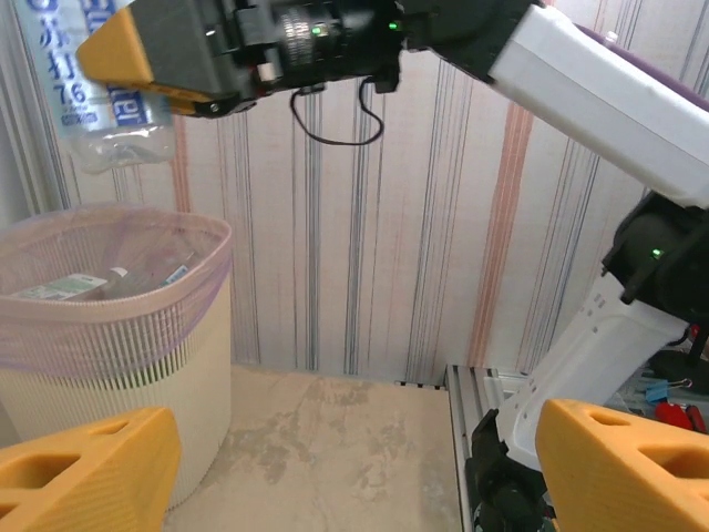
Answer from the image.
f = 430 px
Question: How far is the ribbed bin at (80, 362) from me, looking through this camera?
a: 8 cm b: 37 cm c: 17 cm
Answer: b: 37 cm

Question: what sideways move puts the gripper in line with the ribbed bin at (80, 362)?
a: 24 cm to the right b: 24 cm to the left
Answer: b: 24 cm to the left

